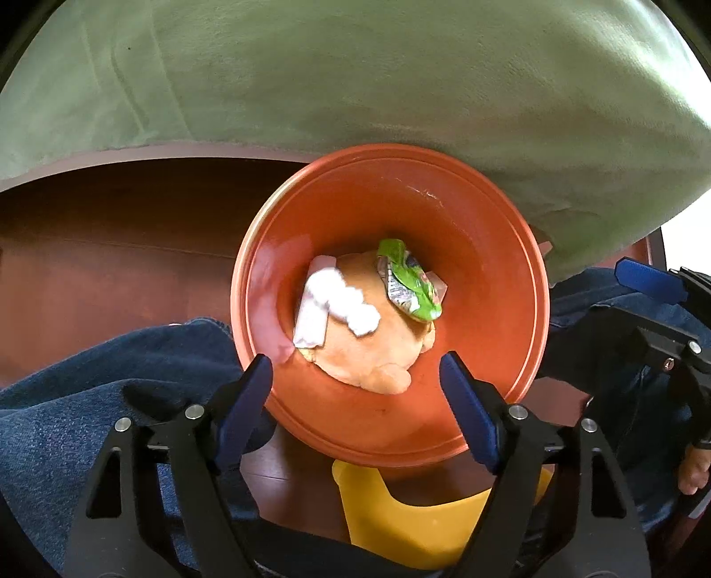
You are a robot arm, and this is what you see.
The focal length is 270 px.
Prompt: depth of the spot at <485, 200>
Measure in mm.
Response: Roughly 204 mm

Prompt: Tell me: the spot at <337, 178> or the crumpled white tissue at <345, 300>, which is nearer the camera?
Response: The spot at <337, 178>

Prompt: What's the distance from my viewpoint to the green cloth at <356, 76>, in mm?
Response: Roughly 121 mm

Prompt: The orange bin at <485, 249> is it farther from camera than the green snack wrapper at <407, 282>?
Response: No

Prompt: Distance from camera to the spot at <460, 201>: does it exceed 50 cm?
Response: No

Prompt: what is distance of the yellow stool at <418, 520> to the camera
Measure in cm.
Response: Roughly 22.0 cm

